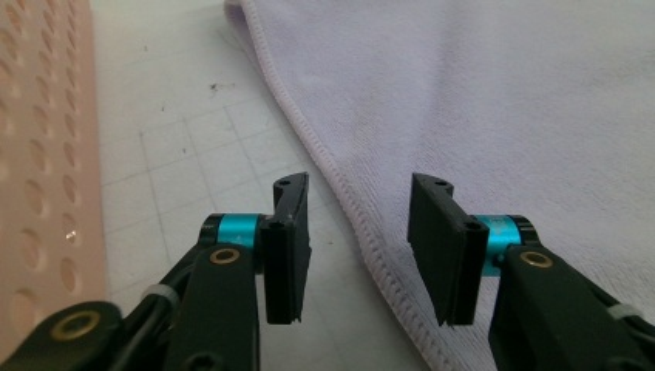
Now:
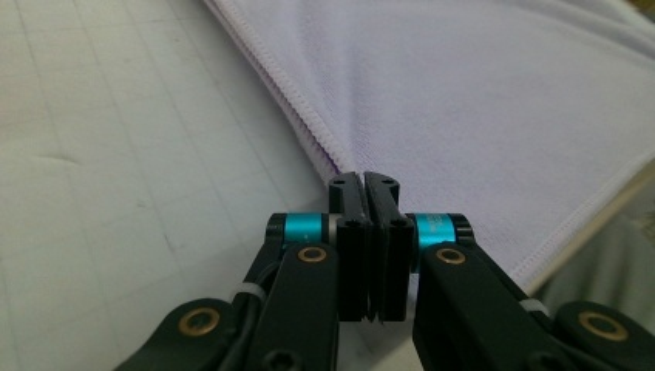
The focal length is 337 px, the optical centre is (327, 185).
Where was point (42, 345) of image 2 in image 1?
out of view
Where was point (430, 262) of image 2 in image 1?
on the gripper
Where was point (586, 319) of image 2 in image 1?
on the gripper
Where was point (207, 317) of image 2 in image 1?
on the gripper
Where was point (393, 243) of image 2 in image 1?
on the gripper
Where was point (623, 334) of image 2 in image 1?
on the gripper
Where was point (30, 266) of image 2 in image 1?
out of view
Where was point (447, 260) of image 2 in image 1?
on the gripper
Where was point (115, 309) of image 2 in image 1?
out of view
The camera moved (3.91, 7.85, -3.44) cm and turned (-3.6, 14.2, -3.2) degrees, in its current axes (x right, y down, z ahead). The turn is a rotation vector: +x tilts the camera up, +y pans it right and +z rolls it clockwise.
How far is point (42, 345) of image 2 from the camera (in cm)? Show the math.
In image 1: out of view, so can't triangulate
Estimated depth ~ 8.3 cm
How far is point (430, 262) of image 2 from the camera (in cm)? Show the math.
In image 1: it moves with the camera, so can't triangulate
Estimated depth ~ 6.8 cm
